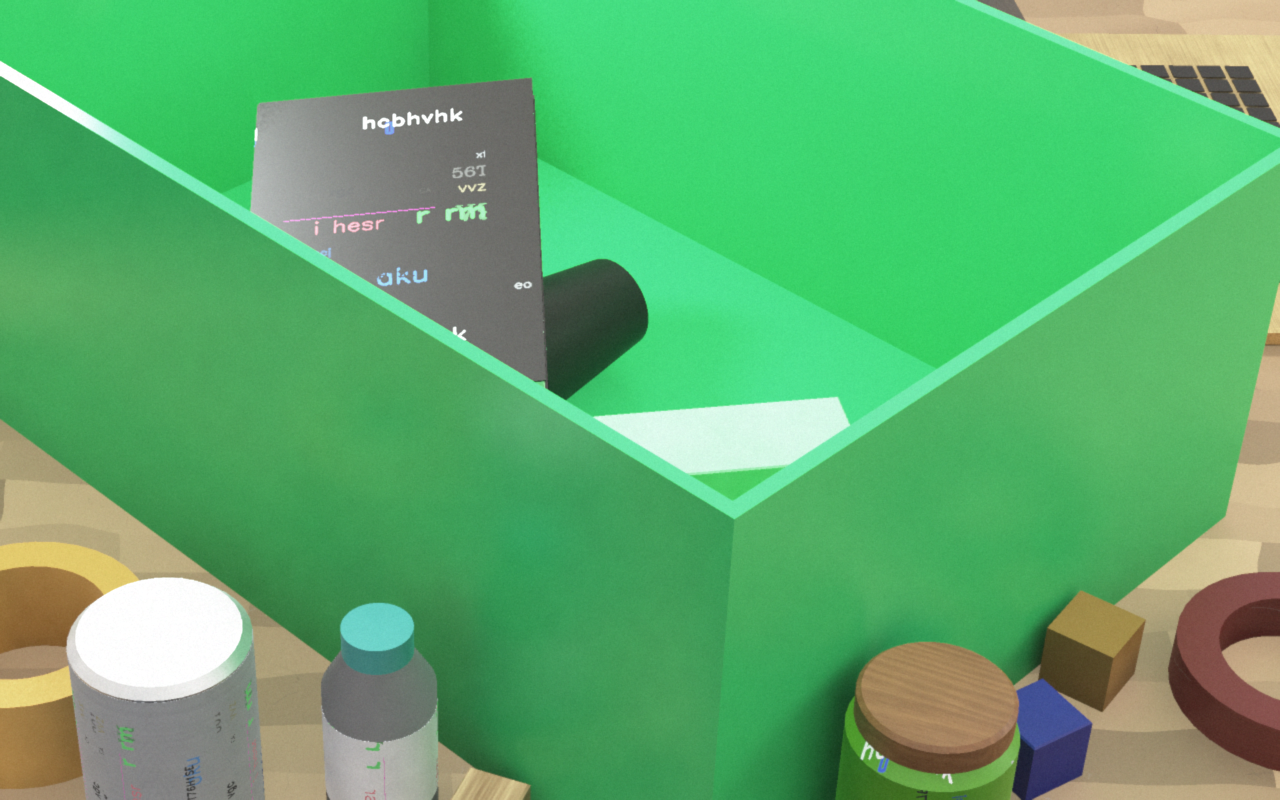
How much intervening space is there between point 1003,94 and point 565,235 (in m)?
0.32

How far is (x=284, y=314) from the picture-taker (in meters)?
1.03

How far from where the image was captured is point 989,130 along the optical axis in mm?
1242

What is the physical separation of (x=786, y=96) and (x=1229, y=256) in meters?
0.31

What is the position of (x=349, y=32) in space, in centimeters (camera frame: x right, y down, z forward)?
(-17.7, -22.4, 148.0)

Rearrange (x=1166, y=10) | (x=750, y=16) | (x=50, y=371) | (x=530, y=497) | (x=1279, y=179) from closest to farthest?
(x=530, y=497) < (x=1279, y=179) < (x=50, y=371) < (x=750, y=16) < (x=1166, y=10)

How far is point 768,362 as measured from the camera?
1338mm

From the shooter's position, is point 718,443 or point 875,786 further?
point 718,443

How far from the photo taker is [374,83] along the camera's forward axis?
151.6cm

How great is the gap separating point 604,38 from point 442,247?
0.23 m

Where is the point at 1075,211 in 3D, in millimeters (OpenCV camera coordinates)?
(219, -95, 1224)

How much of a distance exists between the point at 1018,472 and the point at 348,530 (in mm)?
293

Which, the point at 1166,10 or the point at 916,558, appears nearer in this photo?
the point at 916,558

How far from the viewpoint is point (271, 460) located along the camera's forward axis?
43.01 inches

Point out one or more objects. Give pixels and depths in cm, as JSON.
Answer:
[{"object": "jar", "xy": [930, 727], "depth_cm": 95.9}, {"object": "bottle", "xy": [379, 711], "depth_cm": 99.6}]

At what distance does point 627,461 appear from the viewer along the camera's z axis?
35.71 inches

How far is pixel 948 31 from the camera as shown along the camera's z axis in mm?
1234

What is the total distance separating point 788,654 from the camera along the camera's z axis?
0.95m
